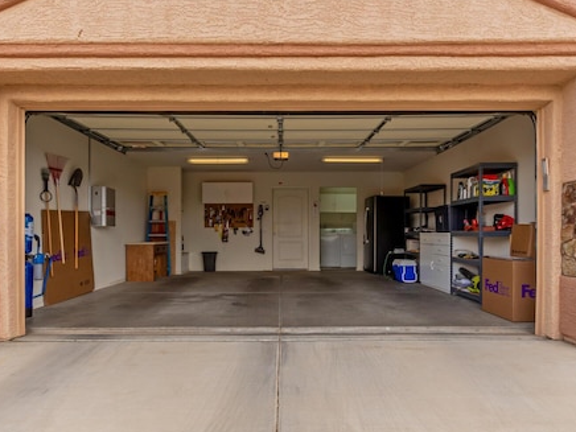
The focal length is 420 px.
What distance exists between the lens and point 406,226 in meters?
9.74

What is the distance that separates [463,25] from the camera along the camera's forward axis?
3.52 metres

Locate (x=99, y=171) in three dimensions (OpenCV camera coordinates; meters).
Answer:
(-3.26, -0.77, 7.22)

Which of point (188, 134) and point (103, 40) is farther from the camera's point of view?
point (188, 134)

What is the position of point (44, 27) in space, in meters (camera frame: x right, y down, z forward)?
(-2.00, -1.54, 3.46)

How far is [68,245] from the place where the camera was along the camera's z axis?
6.08 m

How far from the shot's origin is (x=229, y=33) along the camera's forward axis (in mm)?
3481

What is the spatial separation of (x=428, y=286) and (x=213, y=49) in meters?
5.77

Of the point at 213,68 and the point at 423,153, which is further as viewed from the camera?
the point at 423,153

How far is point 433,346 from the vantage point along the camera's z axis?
3.54 meters

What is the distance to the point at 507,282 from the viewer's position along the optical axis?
180 inches

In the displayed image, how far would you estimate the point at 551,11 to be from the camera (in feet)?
11.6

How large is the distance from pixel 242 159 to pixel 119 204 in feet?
8.62

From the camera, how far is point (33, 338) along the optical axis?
375 cm

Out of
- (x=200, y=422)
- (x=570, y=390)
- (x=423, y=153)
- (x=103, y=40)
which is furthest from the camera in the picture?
(x=423, y=153)

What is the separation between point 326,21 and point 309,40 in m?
0.20

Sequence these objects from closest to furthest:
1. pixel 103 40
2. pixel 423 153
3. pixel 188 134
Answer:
pixel 103 40, pixel 188 134, pixel 423 153

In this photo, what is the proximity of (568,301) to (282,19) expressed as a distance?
3.42 m

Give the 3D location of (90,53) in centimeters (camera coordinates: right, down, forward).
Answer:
(-163, -133, 348)

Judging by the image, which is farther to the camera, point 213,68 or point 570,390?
point 213,68

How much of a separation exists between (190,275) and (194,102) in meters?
6.27

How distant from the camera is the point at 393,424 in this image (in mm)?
2149

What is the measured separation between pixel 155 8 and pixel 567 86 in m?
3.60
